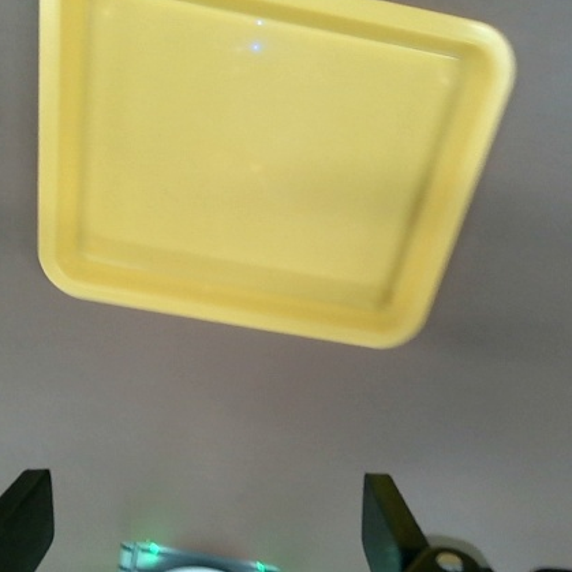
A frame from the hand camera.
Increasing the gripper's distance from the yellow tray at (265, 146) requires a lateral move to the left.
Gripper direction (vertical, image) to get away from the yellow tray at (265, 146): down.
